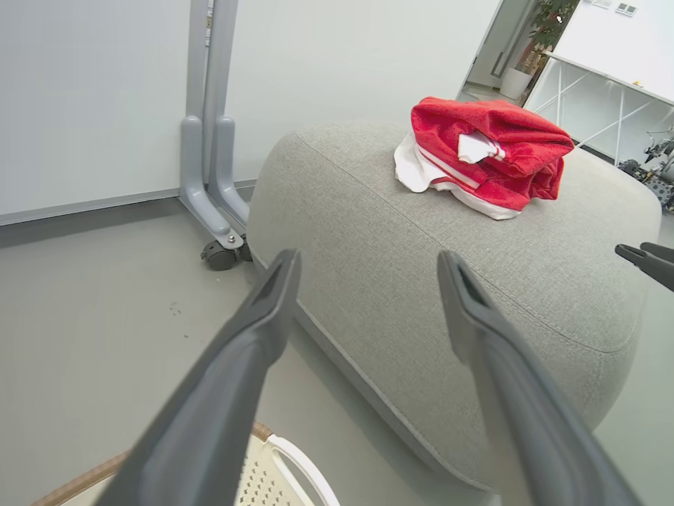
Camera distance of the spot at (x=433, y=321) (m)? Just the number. 0.360
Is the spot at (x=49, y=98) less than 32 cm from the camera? No
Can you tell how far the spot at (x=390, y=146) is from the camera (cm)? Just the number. 48.4
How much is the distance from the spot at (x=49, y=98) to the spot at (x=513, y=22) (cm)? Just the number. 490.4
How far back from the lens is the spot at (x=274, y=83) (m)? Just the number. 0.730
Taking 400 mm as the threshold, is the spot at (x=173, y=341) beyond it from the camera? Yes
